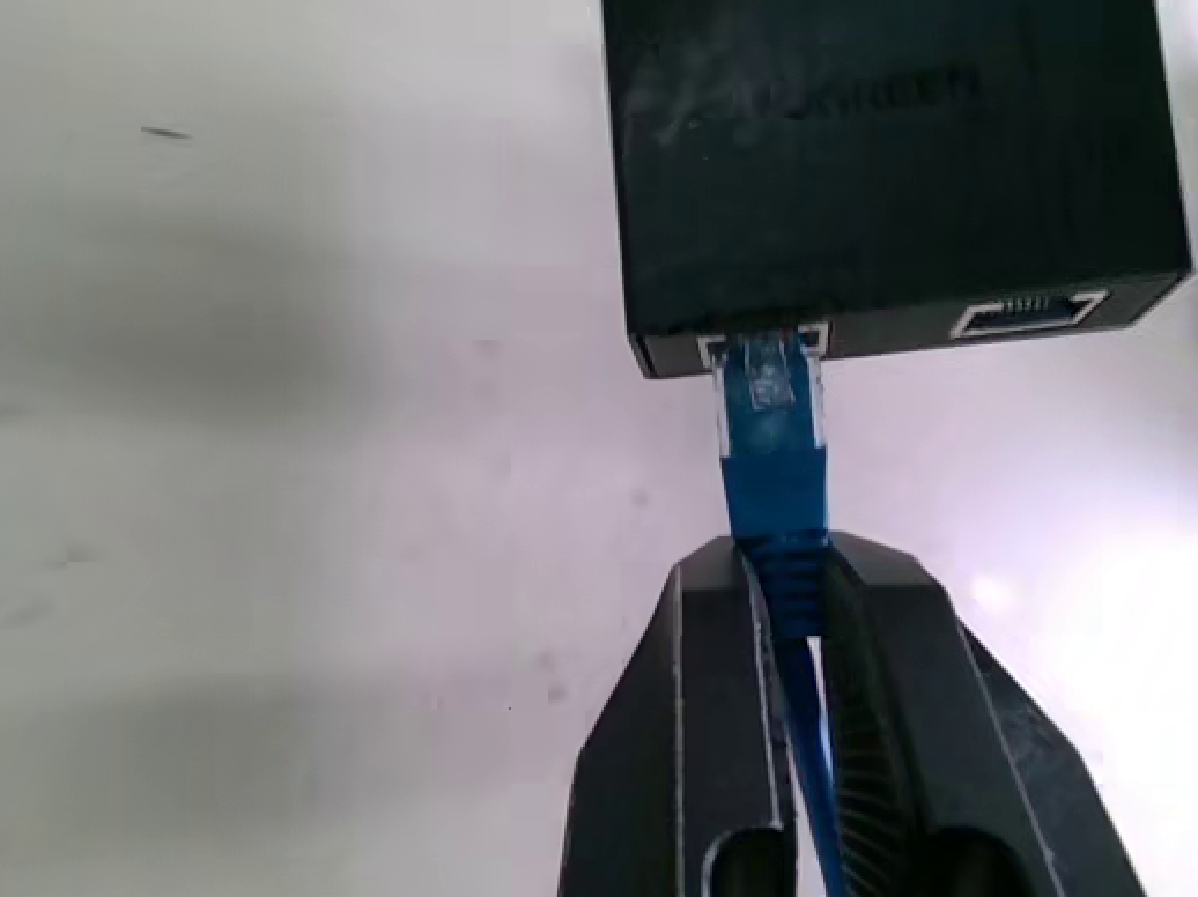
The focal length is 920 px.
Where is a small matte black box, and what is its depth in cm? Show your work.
Pixel: (914, 160)
Edge pixels: (617, 175), (1171, 132)
Size in pixels = √((1171 − 617)² + (175 − 132)²) = 556 px
True size ≈ 5.0 cm
Depth = focal length × true size ÷ size in pixels = 920 × 5.0 ÷ 556 = 8.3 cm
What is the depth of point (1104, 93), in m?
0.08
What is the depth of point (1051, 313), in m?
0.09
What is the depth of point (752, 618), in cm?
7.7
